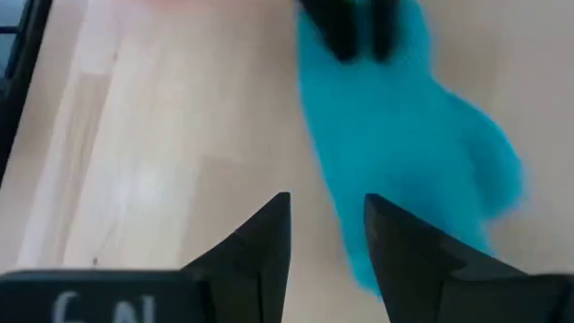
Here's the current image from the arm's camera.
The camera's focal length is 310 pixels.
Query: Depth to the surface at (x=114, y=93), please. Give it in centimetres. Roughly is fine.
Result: 23 centimetres.
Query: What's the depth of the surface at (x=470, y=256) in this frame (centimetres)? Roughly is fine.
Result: 6 centimetres.
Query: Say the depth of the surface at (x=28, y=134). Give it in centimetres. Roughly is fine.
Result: 25 centimetres.
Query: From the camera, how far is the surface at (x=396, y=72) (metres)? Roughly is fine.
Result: 0.16 metres.
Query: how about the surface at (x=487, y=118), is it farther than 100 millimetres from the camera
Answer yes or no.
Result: Yes.
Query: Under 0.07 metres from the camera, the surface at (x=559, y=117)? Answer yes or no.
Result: No.
